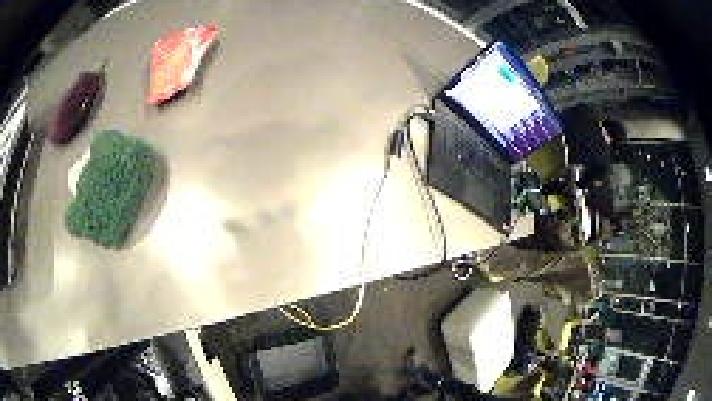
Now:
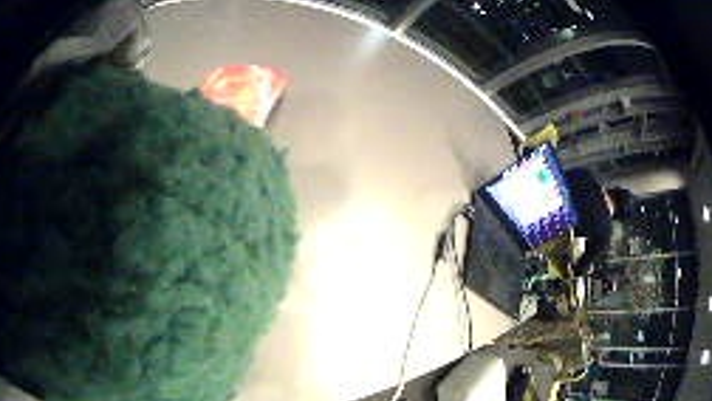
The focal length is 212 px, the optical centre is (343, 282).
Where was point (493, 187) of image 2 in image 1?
[454, 91]
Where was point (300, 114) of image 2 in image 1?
[236, 52]
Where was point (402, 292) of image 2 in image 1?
[351, 186]
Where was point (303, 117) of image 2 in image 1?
[239, 54]
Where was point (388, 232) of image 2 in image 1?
[329, 131]
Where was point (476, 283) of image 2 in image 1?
[446, 187]
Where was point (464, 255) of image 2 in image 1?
[427, 158]
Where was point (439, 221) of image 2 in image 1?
[391, 122]
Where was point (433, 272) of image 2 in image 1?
[387, 168]
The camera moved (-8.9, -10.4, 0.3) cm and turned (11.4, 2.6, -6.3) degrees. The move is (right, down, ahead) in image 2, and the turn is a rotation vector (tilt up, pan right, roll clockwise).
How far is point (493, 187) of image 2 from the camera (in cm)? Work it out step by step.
Same point in image 1: (454, 91)
Lens distortion: too large to triangulate
Depth ~ 43.4 cm
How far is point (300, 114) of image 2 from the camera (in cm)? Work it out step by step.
Same point in image 1: (236, 52)
Lens distortion: too large to triangulate
Depth ~ 28.4 cm
